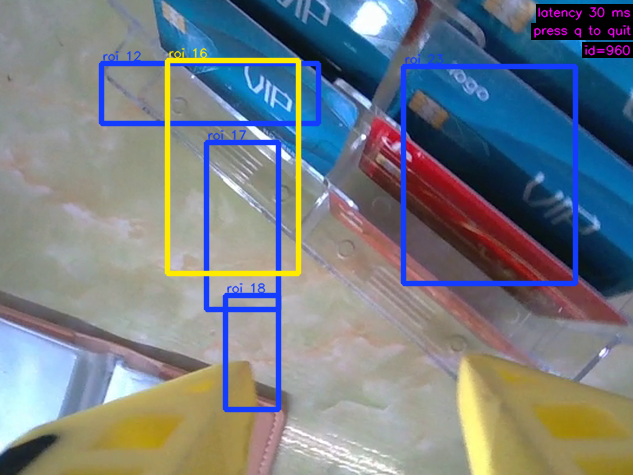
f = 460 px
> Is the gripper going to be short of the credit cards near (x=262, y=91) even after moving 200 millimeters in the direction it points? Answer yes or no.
No
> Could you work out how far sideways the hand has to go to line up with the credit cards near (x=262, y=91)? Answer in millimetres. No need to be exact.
Left: 31 millimeters
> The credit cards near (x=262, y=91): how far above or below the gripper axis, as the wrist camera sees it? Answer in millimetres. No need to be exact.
Up: 39 millimeters
